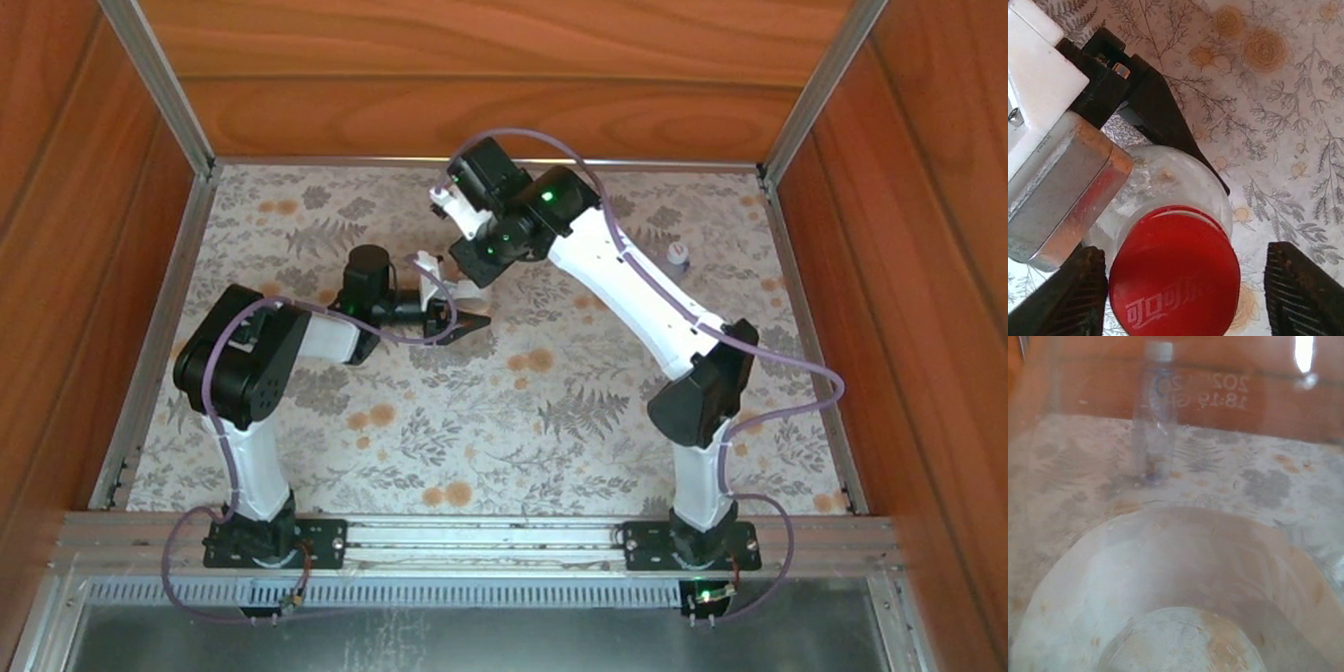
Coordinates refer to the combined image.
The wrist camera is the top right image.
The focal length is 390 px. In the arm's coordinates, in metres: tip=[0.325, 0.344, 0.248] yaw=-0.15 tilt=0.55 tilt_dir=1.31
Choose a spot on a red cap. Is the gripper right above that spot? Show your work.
Red cap: pixel (1175, 281)
Spot straight below the gripper: (1187, 263)
Error right in the picture ≈ -0.003 m
Error up in the picture ≈ -0.001 m
Picture right, in the arm's axes = (cos(yaw), sin(yaw)) = (cos(-0.15), sin(-0.15)) = (0.989, -0.149)
Picture up, in the arm's axes = (-sin(yaw), cos(yaw)) = (0.149, 0.989)
Move = error right · picture right + error up · picture up = -0.003 · (0.989, -0.149) + (-0.001) · (0.149, 0.989) = (-0.003, -0.001) m
Target = tip + move = (0.325, 0.344) + (-0.003, -0.001) = (0.322, 0.343) m
Distance to move = √((-0.003)² + (-0.001)²) = 0.003 m
Lined up (within 0.02 m)? 0.003 < 0.02, so yes
